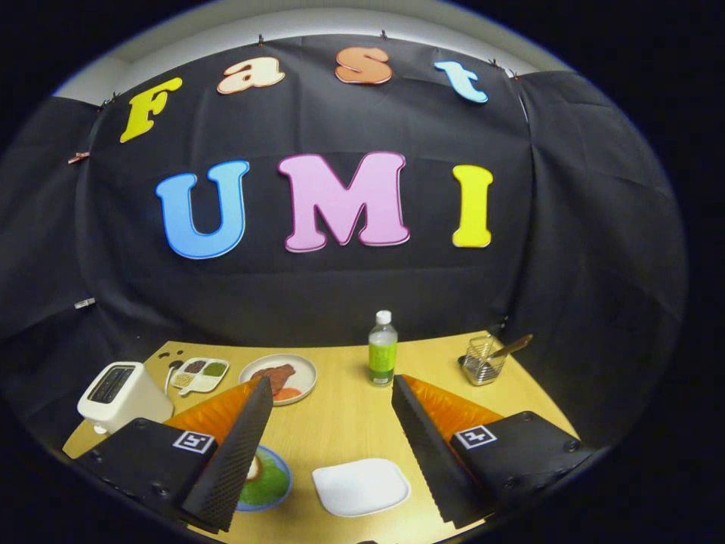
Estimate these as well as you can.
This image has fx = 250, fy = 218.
Operator: Tell me the distance from the viewpoint to the green-labelled bottle seen at (383, 349). A rough figure will do. Write numbers in words.
Robot: Forty-nine centimetres
Operator: how far is the wooden-handled utensil seen at (510, 347) from the small divided tray seen at (200, 374) in real life
A rough figure will do. Write numbers in words.
Robot: Eighty centimetres
Operator: Verify: the wooden-handled utensil seen at (510, 347) has smaller depth from the camera than the surface at (260, 367). (Y/N)
Robot: Y
Operator: Checking: how far is the surface at (214, 307) from my camera right now? A rough figure will do. Write numbers in words.
Robot: Seventy centimetres
Operator: Need depth of the small divided tray seen at (200, 374) from the camera. A rough figure will do. Write numbers in words.
Robot: Fifty-two centimetres
Operator: camera to the round plate seen at (280, 378) distance pls
A rough figure will do. Write numbers in words.
Robot: Fifty-four centimetres
Operator: Estimate, in the real 3D scene, the distance from the round plate seen at (280, 378) to the green-labelled bottle seen at (383, 349). A rough figure will do. Write numbers in words.
Robot: Twenty-eight centimetres
